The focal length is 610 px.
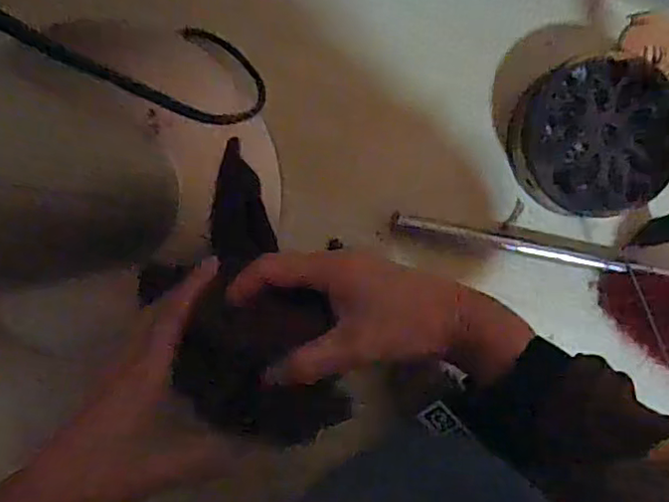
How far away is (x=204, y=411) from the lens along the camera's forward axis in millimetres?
354

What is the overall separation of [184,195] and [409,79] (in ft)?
0.804

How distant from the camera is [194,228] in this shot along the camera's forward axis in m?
0.553

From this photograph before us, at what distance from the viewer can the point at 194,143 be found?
0.544 metres

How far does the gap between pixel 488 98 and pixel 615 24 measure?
0.138m

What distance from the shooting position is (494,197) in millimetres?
586

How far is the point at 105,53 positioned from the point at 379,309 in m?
0.342

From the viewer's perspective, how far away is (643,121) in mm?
520

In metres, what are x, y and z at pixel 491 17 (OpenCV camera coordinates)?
(0.149, -0.221, 0.571)

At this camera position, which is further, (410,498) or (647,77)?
(647,77)

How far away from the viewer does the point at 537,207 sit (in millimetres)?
578

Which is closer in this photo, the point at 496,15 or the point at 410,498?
the point at 410,498

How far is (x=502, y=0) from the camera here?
1.855 ft

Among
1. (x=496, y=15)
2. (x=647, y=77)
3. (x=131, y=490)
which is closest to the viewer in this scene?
(x=131, y=490)

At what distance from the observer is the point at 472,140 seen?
0.590 meters

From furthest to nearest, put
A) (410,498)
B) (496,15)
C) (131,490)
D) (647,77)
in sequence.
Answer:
1. (496,15)
2. (647,77)
3. (131,490)
4. (410,498)

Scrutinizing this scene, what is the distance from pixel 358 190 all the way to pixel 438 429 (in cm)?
34.0

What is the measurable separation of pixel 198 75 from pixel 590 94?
1.148 feet

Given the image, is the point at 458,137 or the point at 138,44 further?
the point at 458,137

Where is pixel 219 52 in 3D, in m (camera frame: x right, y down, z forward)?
(-0.104, -0.181, 0.563)

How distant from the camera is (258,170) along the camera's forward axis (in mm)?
566

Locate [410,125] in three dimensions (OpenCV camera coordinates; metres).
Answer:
(0.076, -0.125, 0.605)

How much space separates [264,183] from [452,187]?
0.603ft
